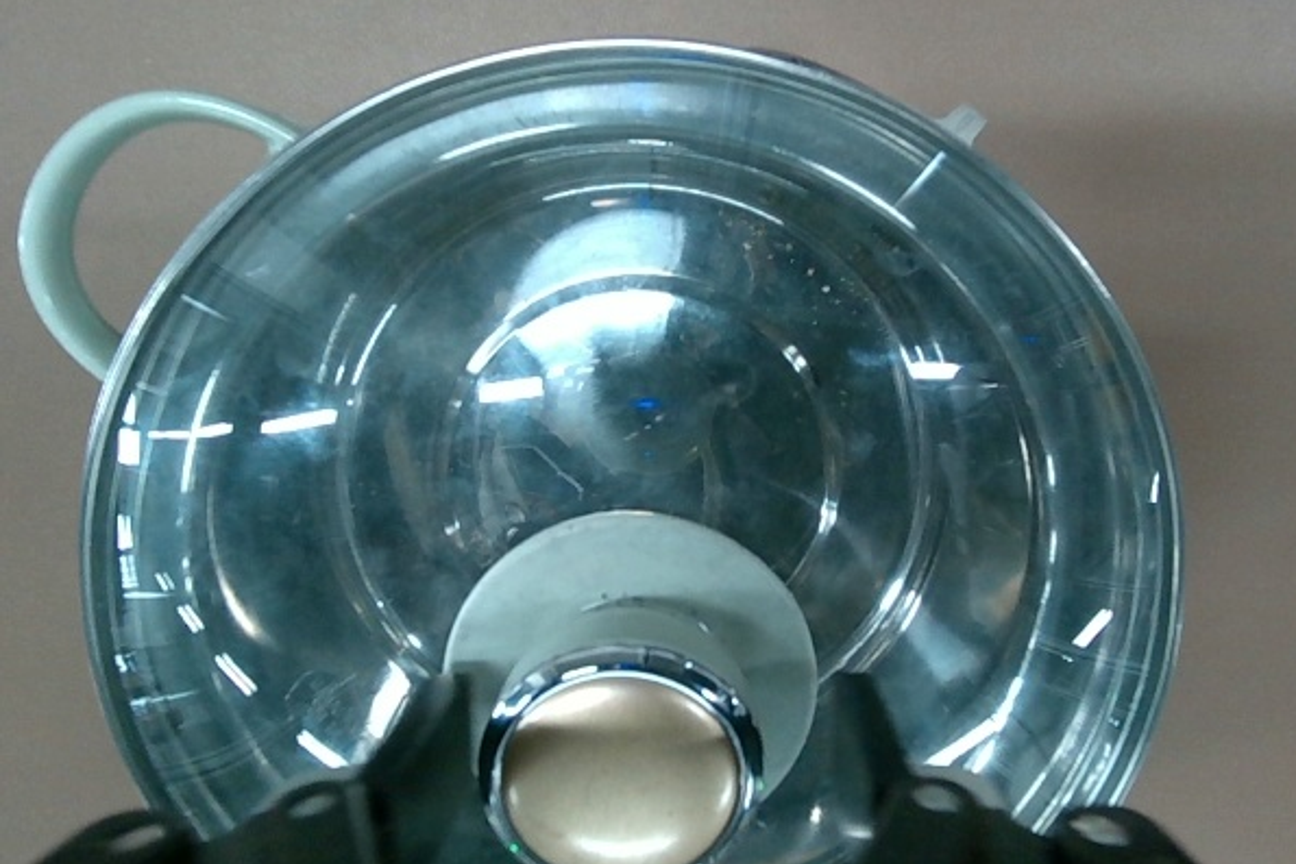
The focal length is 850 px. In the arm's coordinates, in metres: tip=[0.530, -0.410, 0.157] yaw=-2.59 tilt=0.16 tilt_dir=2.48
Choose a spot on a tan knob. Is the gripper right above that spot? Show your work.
Tan knob: pixel (621, 791)
Going straight down, the gripper lands at: (650, 709)
Error right in the picture ≈ -0.005 m
Error up in the picture ≈ 0.005 m (measured parallel to the ground, though from here the point appears below the landing spot)
Picture right, in the arm's axes = (cos(yaw), sin(yaw)) = (cos(-2.59), sin(-2.59)) = (-0.852, -0.524)
Picture up, in the arm's axes = (-sin(yaw), cos(yaw)) = (0.524, -0.852)
Move = error right * picture right + error up * picture up = -0.005 * (-0.852, -0.524) + 0.005 * (0.524, -0.852) = (0.007, -0.002) m
Target = tip + move = (0.530, -0.410) + (0.007, -0.002) = (0.537, -0.412) m
Length of the move = sqrt(0.007^2 + (-0.002)^2) = 0.007 m
Lined up (within 0.02 m)? 0.007 < 0.02, so yes
